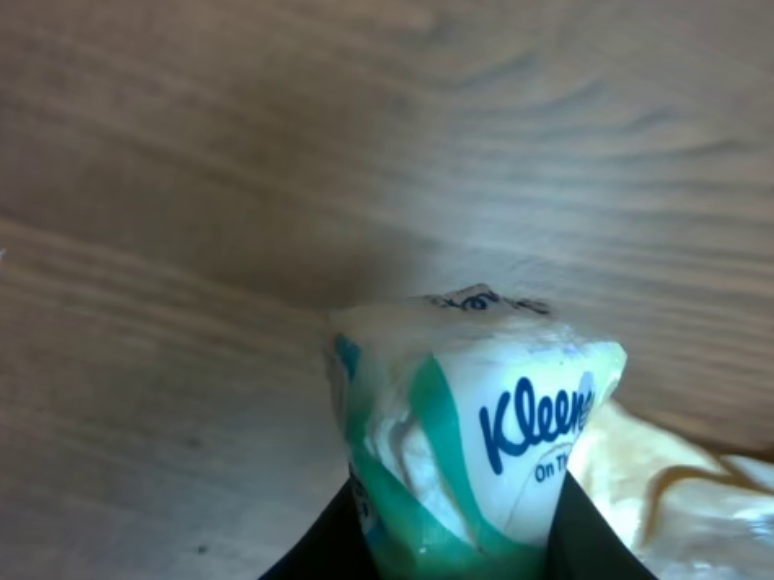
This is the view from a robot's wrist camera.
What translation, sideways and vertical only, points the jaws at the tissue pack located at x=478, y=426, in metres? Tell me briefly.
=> Roughly 0.003 m right and 0.030 m up.
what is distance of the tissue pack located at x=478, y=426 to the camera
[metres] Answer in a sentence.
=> It's about 0.063 m away.
